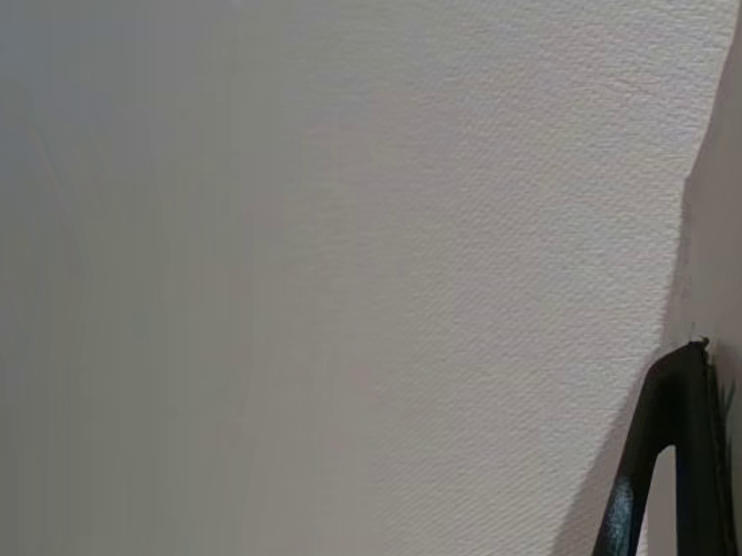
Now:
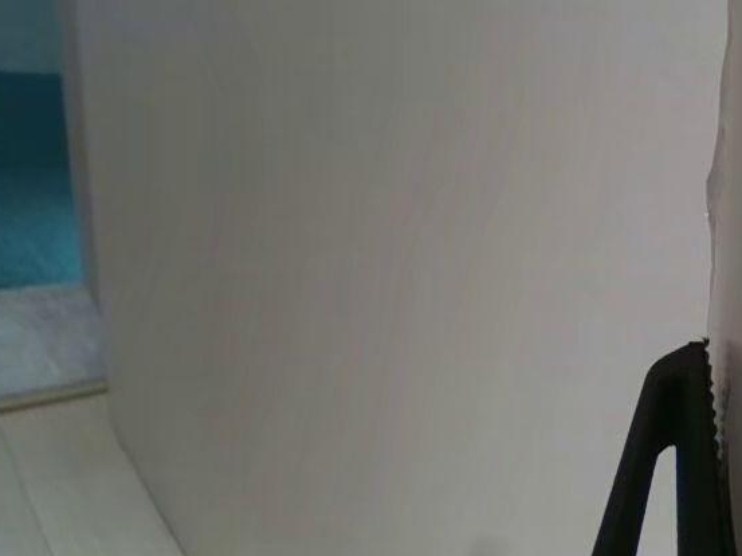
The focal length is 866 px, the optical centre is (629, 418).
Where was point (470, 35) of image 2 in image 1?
[260, 430]
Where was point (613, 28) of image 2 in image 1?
[490, 469]
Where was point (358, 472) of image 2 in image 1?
out of view
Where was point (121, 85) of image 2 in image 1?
out of view
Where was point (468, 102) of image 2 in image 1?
[271, 522]
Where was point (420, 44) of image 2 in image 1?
[190, 428]
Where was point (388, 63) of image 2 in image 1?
[149, 443]
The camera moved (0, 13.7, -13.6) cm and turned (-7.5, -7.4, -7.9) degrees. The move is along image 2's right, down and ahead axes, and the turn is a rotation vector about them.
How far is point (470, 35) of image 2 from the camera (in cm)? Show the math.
In image 1: (260, 430)
Lens distortion: small
Without the rotation = (260, 430) rotated by (7.5, 7.4, 7.9) degrees = (392, 277)
Parallax in y = 277 - 35 = 242 px
Pixels from centre = 277 - 418 = -141 px
Depth = (focal length × move down - pixels from centre × move ahead) / parallax = (866 × 13.7 - (-141) × (-13.6)) / 242 = (11864.2 - 1917.6) / 242 = 9946.6 / 242 = 41.1 cm
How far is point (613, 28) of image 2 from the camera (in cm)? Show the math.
In image 1: (490, 469)
Lens distortion: small
Without the rotation = (490, 469) rotated by (7.5, 7.4, 7.9) degrees = (605, 344)
Parallax in y = 344 - 28 = 316 px
Pixels from centre = 344 - 418 = -74 px
Depth = (focal length × move down - pixels from centre × move ahead) / parallax = (866 × 13.7 - (-74) × (-13.6)) / 316 = (11864.2 - 1006.4) / 316 = 10857.8 / 316 = 34.4 cm
